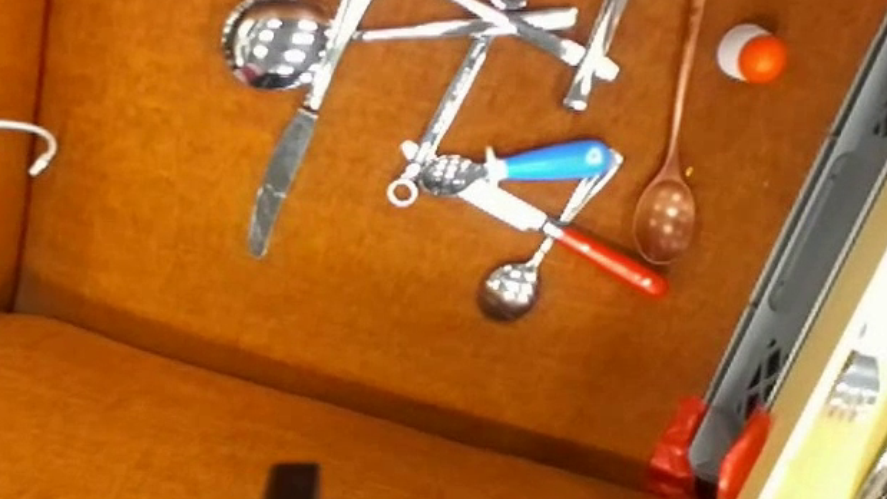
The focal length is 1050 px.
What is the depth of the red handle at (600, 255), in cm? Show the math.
Real size ≈ 8.9 cm
Opposite edges: (560, 232), (665, 291)
Size in pixels = √((665 - 560)² + (291 - 232)²) = 120 px
Distance = focal length · real size / size in pixels = 1050 · 8.9 / 120 = 77.9 cm
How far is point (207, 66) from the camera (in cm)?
73.7
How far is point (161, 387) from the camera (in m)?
0.769
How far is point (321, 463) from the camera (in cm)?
74.2
